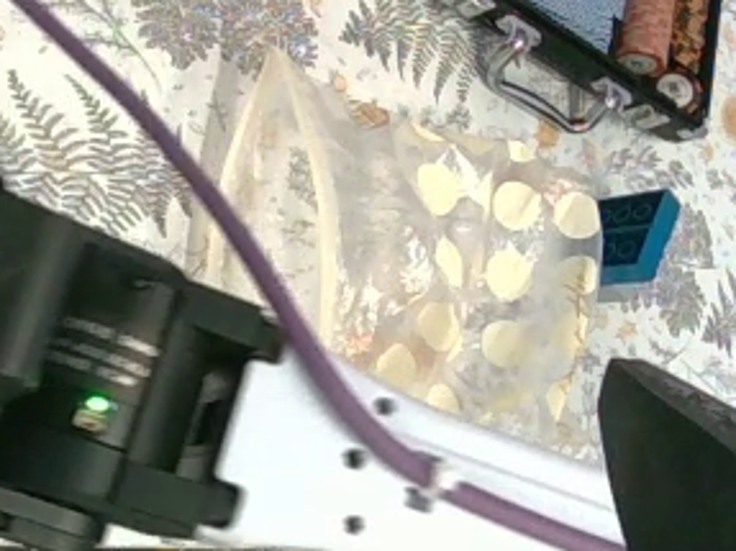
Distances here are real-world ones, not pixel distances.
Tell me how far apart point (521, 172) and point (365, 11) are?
13.7 cm

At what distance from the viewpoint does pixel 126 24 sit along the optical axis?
1.857 feet

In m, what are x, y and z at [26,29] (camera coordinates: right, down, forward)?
(-0.169, -0.122, 0.530)

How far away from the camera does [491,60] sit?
2.416 ft

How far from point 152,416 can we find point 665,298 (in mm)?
619

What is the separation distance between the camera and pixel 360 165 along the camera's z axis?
2.065ft

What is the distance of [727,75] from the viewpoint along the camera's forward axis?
3.020ft

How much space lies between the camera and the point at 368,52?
671 mm

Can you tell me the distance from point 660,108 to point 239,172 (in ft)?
1.141

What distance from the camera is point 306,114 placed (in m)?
0.627

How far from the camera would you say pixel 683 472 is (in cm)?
12.0

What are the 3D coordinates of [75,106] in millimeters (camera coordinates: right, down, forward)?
(-148, -85, 544)

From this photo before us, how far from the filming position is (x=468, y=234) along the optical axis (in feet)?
2.084

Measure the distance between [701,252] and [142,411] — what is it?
26.37 inches

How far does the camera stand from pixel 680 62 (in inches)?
32.26

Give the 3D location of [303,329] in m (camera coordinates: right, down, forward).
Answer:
(-0.019, 0.015, 0.313)

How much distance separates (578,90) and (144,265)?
0.545 meters

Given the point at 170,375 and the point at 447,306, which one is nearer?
the point at 170,375

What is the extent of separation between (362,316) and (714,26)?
0.420m
